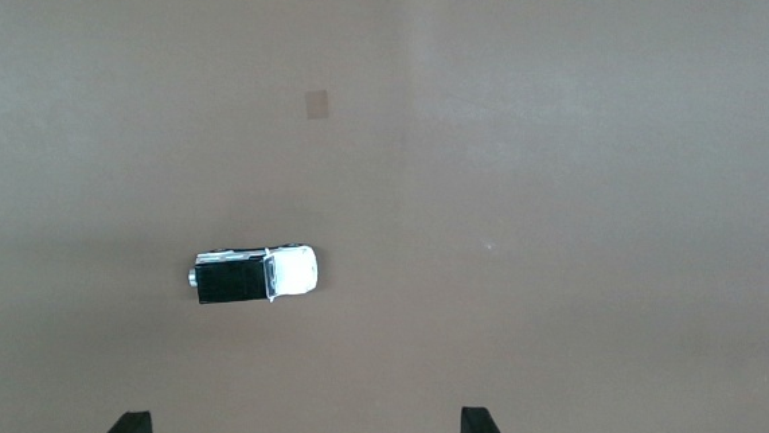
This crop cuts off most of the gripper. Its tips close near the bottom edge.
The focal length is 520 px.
**how much left or right till im lined up with the white jeep toy @ (254, 277)**
Left 0.081 m.

**Teleop check — nudging the hand 0.7 m forward, would it still be short of the white jeep toy @ (254, 277)?**
No.

